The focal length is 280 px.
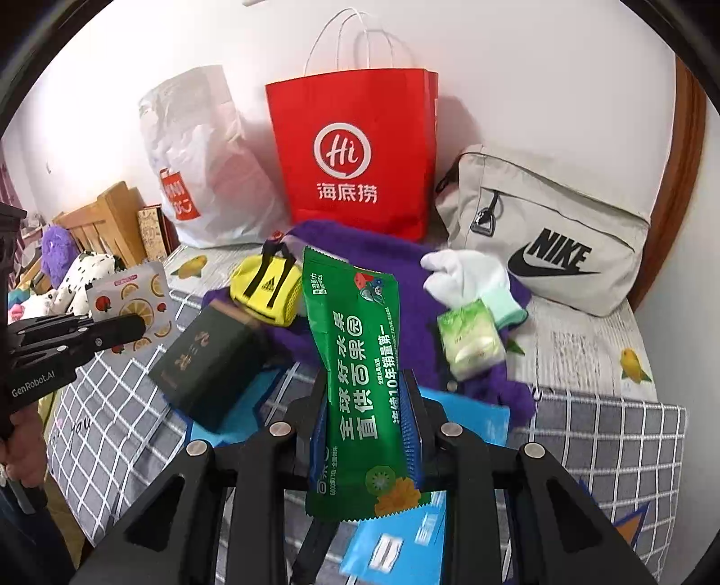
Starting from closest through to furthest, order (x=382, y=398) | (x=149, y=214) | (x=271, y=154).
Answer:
(x=382, y=398) < (x=271, y=154) < (x=149, y=214)

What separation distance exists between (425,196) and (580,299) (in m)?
0.273

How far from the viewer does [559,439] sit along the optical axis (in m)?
0.203

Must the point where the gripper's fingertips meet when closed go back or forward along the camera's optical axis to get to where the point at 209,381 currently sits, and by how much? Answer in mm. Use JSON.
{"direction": "forward", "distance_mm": 89}

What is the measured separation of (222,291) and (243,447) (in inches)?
11.54

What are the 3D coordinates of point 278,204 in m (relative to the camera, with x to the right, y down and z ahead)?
(-0.155, -0.180, 0.452)

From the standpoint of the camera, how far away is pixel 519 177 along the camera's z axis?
11.61 inches

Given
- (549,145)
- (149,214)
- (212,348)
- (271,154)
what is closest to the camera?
(212,348)

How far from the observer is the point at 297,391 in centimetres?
26.9

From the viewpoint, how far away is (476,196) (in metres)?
0.340

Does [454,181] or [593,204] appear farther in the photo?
[454,181]

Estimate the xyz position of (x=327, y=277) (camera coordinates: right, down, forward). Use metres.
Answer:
(-0.018, -0.014, 0.132)

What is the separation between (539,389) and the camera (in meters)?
0.243

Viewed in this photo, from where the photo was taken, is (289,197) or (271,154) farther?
(271,154)

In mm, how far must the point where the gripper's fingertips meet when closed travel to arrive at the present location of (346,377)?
27

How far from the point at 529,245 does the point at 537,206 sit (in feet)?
0.177

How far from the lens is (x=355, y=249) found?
41.0cm

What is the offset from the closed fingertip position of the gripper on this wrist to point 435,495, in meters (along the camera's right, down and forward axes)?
(0.045, 0.088, 0.018)

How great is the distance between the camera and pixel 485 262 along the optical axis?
30.5 cm

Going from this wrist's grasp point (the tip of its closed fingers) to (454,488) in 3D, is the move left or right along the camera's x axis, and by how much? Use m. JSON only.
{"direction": "right", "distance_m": 0.021}

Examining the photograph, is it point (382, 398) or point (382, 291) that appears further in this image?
point (382, 291)

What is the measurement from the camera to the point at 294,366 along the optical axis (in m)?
0.289

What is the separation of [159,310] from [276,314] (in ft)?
0.451

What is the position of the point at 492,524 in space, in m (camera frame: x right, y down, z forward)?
(0.027, 0.047, 0.041)

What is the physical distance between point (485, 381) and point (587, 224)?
0.861 feet

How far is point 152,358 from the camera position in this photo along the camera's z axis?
0.973 feet

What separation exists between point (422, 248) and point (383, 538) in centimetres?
34.2
